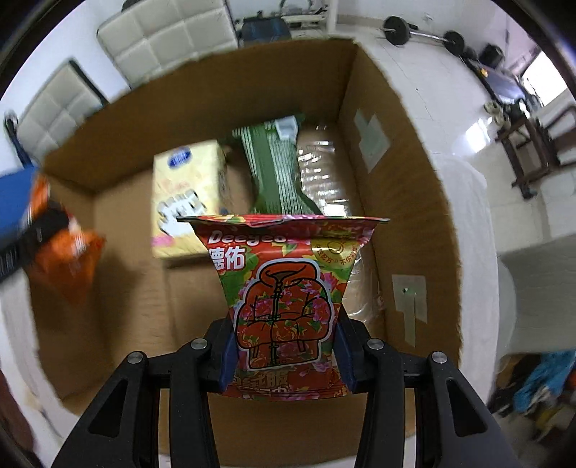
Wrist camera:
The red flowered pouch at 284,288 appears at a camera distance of 8.7 cm.
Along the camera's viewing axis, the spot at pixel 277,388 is 9.1 cm out.
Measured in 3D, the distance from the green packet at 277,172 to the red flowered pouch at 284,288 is 8.4 cm.
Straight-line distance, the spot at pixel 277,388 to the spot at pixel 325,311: 4.6 cm.
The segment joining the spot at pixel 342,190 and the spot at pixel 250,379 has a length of 16.1 cm.
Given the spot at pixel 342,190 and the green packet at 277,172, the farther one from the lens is the spot at pixel 342,190.
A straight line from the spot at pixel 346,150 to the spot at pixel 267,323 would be 16.5 cm long.
